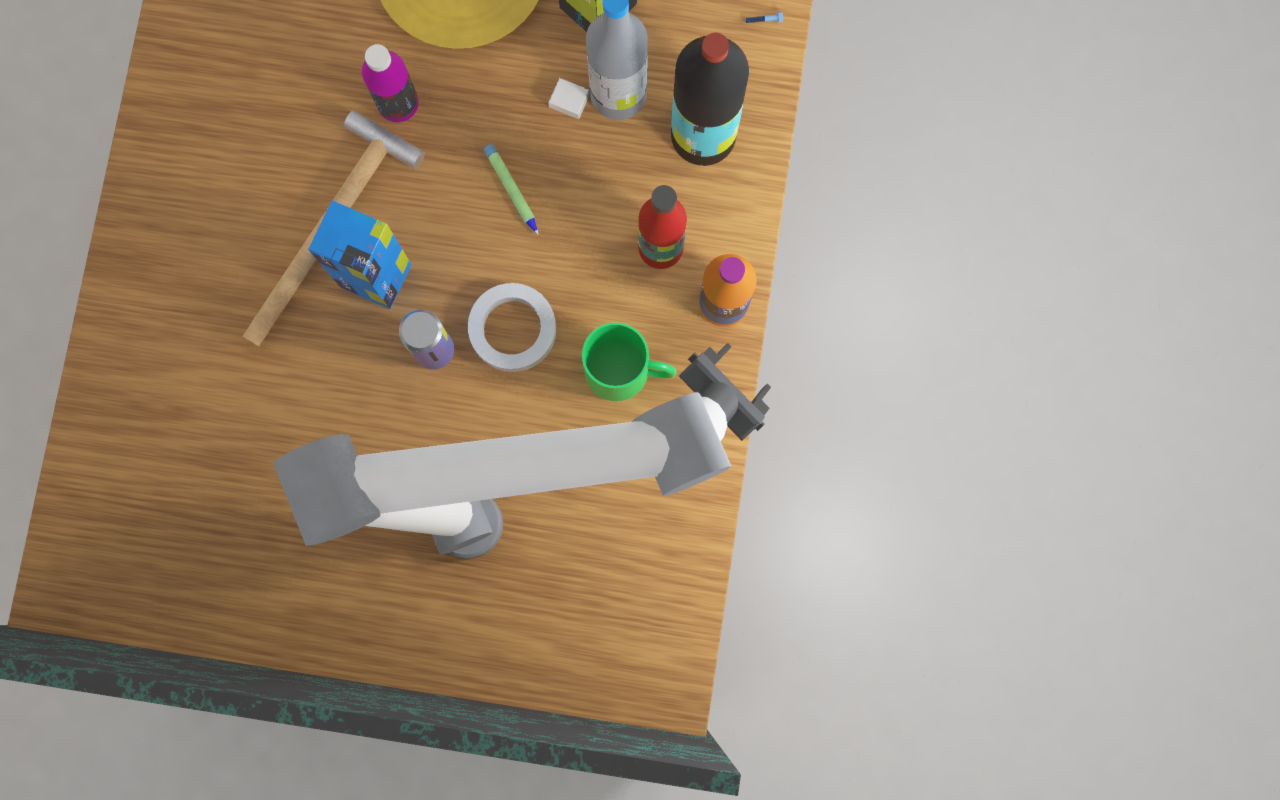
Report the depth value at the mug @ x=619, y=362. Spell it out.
one hundred ninety-eight centimetres
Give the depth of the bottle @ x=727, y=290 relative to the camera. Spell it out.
one hundred eighty-four centimetres
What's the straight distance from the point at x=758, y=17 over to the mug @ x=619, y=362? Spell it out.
fifty-one centimetres
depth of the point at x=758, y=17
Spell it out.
two hundred five centimetres
